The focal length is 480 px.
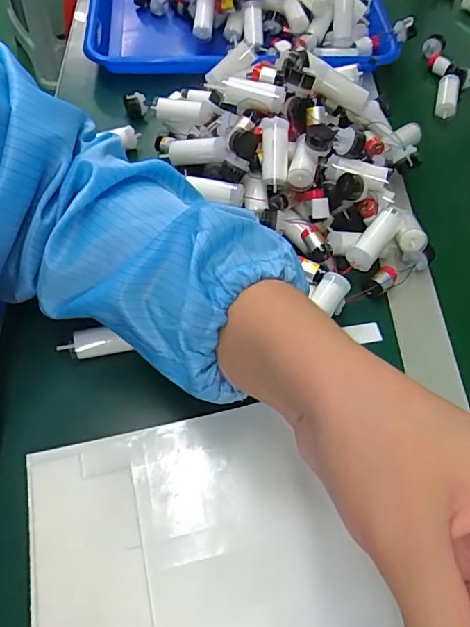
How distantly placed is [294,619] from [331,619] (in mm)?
20

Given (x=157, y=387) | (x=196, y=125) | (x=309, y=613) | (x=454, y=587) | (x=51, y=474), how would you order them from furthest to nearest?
(x=196, y=125), (x=157, y=387), (x=51, y=474), (x=309, y=613), (x=454, y=587)

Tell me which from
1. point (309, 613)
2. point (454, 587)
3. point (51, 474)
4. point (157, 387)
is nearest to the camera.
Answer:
point (454, 587)

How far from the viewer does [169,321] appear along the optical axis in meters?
0.257

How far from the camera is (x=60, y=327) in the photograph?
13.29 inches

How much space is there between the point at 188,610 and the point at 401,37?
1.846 ft

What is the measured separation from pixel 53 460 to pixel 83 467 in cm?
1.9

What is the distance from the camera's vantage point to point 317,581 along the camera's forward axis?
0.279m

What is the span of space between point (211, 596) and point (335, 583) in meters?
0.070

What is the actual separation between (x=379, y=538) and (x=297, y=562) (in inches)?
5.69

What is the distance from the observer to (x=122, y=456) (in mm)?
310

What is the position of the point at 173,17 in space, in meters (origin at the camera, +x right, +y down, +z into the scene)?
(-0.073, -0.350, 0.550)

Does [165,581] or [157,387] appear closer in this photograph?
[165,581]

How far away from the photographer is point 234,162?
37.1cm

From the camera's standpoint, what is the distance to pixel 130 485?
11.97 inches

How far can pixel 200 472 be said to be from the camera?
1.016ft

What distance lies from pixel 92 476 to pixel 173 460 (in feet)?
0.166

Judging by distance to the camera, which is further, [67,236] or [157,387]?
[157,387]

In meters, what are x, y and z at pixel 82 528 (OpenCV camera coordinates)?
(-0.090, 0.126, 0.289)

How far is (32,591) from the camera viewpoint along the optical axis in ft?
0.893

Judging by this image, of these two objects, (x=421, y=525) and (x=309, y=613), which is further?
(x=309, y=613)

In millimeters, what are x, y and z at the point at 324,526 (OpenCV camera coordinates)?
(53, 126, 291)

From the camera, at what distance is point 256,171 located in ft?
1.265
